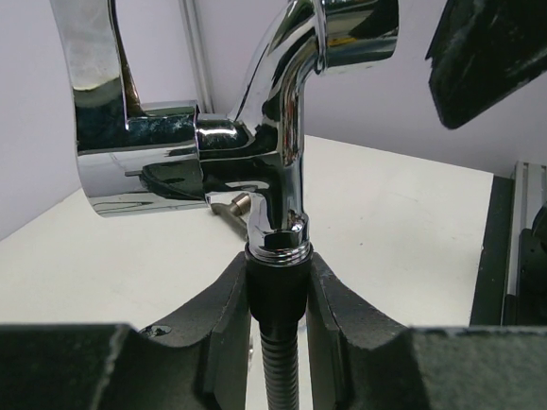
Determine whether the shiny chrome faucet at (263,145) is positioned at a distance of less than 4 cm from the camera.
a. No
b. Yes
a. No

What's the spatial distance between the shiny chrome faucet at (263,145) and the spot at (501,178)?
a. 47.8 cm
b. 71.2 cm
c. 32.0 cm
b. 71.2 cm

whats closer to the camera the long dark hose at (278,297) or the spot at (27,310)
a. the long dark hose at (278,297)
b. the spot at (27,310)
a. the long dark hose at (278,297)

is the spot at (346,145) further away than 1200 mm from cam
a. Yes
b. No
b. No

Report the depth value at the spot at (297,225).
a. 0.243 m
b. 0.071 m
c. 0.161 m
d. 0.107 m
d. 0.107 m

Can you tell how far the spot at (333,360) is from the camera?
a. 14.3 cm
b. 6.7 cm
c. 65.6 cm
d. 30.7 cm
b. 6.7 cm

